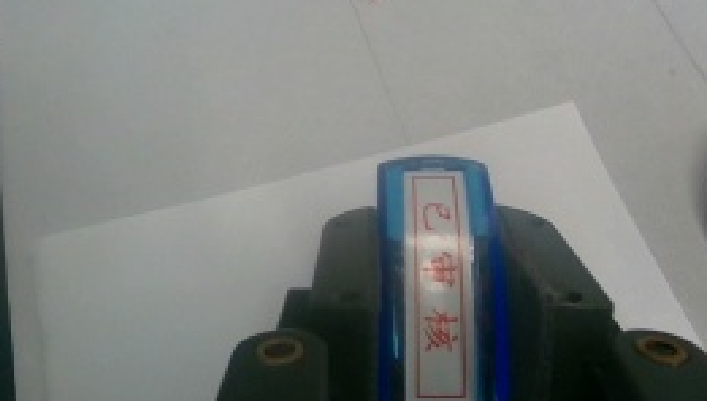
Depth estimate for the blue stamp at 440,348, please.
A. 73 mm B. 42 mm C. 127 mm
A.
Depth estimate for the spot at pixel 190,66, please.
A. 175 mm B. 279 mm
A.
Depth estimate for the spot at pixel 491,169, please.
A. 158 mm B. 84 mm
A.
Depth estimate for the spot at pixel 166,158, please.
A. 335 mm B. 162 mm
B.
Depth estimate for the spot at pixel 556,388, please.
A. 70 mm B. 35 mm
A.
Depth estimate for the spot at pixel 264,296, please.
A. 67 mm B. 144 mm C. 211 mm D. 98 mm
B.
